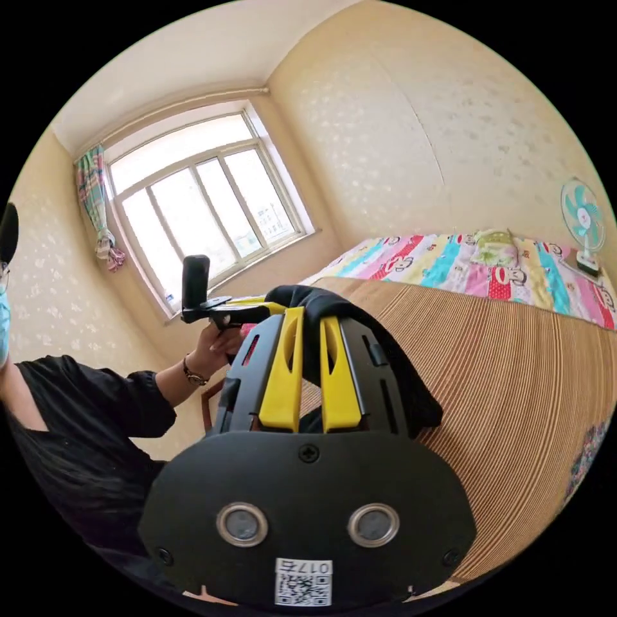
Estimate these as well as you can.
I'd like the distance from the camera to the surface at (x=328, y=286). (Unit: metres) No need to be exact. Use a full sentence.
The z-distance from the camera to the surface at (x=328, y=286) is 1.08 metres.

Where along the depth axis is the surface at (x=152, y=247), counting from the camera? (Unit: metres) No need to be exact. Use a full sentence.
The surface at (x=152, y=247) sits 1.21 metres from the camera.

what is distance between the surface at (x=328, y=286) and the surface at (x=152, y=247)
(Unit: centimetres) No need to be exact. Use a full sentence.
The surface at (x=328, y=286) and the surface at (x=152, y=247) are 161 centimetres apart.

